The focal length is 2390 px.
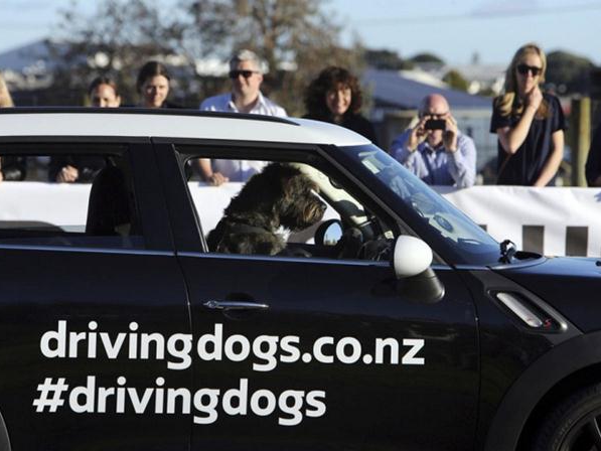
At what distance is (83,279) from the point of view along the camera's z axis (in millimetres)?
8658

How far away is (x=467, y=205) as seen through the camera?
54.0 feet

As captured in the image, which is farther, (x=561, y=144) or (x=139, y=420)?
(x=561, y=144)

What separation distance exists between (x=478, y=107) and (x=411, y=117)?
37.9 meters

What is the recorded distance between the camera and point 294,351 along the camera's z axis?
855 centimetres

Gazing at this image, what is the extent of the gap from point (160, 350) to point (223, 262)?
1.54ft

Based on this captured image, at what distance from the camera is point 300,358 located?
28.1 ft

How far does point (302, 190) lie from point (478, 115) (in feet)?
149

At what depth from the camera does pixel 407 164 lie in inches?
655

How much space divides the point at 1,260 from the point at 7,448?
690 mm

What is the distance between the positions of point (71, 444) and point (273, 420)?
2.38 ft

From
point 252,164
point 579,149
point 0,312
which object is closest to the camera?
point 0,312

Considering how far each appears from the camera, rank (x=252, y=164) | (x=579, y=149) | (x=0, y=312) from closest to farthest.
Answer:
(x=0, y=312) < (x=252, y=164) < (x=579, y=149)

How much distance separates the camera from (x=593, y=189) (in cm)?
1630

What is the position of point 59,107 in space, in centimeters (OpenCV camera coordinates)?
(-96, -47, 955)

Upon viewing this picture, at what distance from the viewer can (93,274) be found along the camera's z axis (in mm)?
8689

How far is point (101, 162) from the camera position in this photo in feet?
39.5

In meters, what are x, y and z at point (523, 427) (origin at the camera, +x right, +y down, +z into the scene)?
(0.82, 0.74, 8.77)

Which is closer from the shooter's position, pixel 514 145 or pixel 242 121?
pixel 242 121

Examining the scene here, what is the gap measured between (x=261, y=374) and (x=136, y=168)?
1020 mm

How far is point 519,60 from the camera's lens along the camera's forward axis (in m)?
16.7

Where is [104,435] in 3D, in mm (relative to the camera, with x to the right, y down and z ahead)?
(-703, 752, 8566)
